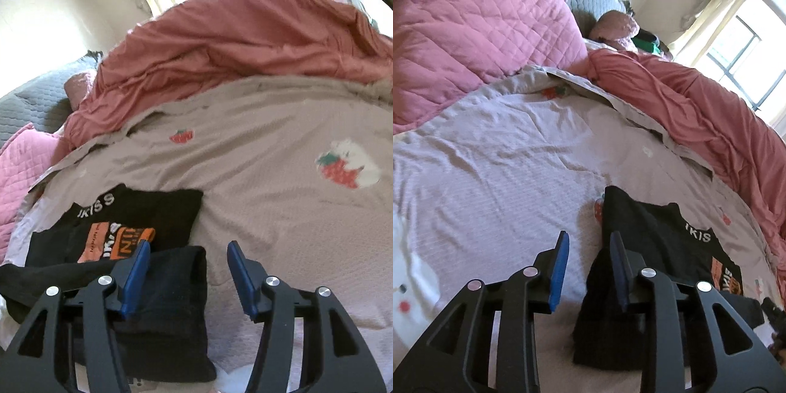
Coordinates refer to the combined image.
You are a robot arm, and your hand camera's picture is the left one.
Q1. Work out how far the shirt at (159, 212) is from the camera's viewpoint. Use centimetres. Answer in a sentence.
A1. That's 22.9 cm.

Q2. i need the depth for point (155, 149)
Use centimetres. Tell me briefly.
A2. 36.2 cm.

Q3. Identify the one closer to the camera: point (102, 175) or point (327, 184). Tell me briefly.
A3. Point (327, 184).

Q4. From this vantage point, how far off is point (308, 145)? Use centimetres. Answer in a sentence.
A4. I'd say 22.9 cm.

